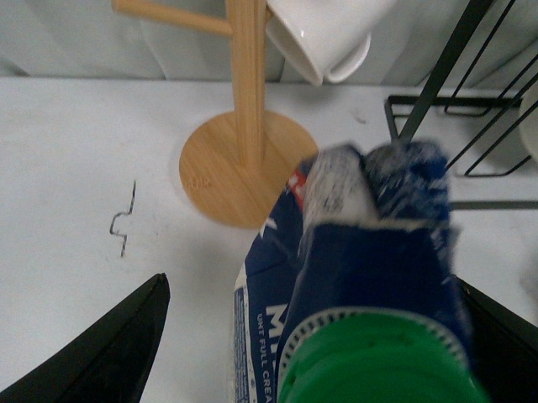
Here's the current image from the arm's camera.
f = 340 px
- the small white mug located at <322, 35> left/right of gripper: right
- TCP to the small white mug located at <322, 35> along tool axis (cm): 12.8
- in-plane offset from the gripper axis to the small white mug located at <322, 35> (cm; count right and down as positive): 2.0, -5.9
